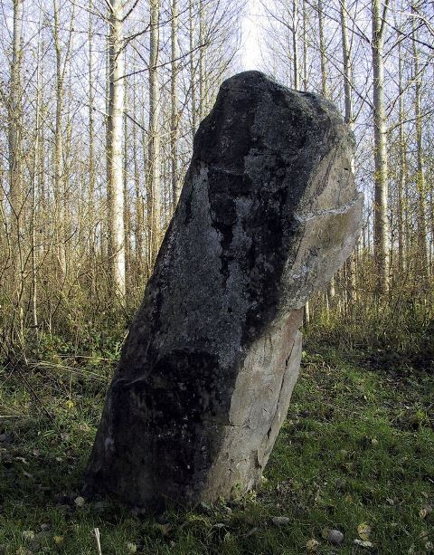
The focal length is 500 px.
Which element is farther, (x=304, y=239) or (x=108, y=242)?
(x=108, y=242)

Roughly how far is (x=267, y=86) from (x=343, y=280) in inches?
269

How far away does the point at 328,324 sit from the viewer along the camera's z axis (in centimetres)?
923

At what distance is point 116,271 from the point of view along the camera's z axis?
8.41 metres

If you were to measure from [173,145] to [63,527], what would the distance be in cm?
1095

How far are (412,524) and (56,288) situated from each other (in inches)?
228

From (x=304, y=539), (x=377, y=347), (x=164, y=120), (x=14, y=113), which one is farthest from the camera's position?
(x=164, y=120)

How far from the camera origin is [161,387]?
10.6ft

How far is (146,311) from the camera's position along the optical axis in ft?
11.4

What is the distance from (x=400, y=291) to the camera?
8562 millimetres

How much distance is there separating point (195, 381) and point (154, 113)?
944 cm

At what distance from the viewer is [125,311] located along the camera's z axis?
26.8 feet

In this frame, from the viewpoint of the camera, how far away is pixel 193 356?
10.4ft

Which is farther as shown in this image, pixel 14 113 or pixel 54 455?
pixel 14 113

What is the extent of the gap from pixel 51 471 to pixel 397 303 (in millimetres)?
6520

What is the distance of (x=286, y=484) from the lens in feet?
12.2

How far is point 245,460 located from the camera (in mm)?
3357

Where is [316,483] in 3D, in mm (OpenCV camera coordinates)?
(754, 1555, 3748)

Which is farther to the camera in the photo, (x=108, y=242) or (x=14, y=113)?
(x=108, y=242)

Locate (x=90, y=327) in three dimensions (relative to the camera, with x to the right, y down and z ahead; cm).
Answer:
(-193, 76, 760)

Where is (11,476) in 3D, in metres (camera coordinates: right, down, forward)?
(-1.54, 1.49, 3.73)

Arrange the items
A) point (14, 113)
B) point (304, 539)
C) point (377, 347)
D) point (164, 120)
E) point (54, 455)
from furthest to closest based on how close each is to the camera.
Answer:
point (164, 120) → point (377, 347) → point (14, 113) → point (54, 455) → point (304, 539)

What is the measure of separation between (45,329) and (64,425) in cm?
301
